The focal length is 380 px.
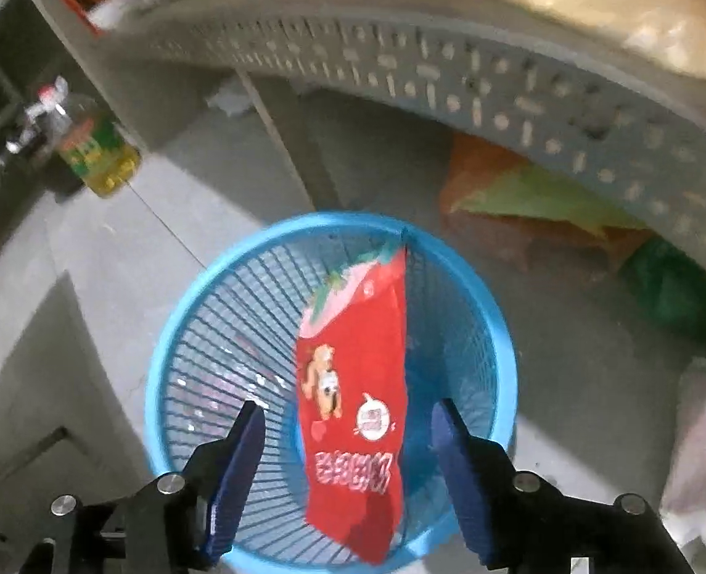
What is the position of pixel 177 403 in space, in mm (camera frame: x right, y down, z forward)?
(-121, 78, 232)

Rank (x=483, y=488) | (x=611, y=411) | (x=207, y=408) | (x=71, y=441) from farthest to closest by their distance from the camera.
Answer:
(x=71, y=441), (x=611, y=411), (x=207, y=408), (x=483, y=488)

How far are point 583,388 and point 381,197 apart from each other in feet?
1.301

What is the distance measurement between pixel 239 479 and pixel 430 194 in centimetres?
54.1

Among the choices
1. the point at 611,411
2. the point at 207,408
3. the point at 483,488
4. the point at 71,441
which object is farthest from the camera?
the point at 71,441

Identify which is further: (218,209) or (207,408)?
(218,209)

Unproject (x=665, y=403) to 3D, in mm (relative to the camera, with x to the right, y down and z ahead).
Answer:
(390, 133, 332)

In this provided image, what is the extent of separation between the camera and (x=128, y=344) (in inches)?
22.09

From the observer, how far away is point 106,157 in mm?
748

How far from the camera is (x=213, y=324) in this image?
0.272m

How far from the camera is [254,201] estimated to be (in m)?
0.663

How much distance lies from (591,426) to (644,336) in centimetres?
14.4

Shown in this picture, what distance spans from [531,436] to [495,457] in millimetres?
342

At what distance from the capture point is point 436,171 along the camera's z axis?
58.9cm

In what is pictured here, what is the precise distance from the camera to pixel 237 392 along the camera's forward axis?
0.297 metres

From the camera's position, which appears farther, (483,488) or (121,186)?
(121,186)

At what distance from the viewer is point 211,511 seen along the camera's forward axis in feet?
0.209

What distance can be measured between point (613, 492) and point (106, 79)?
1.156 metres

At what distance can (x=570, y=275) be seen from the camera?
42.9 centimetres

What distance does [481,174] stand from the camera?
359mm

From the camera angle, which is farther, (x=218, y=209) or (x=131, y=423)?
(x=218, y=209)

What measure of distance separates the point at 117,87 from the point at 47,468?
0.817 metres

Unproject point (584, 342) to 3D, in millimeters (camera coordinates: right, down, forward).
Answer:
(283, 62, 395)
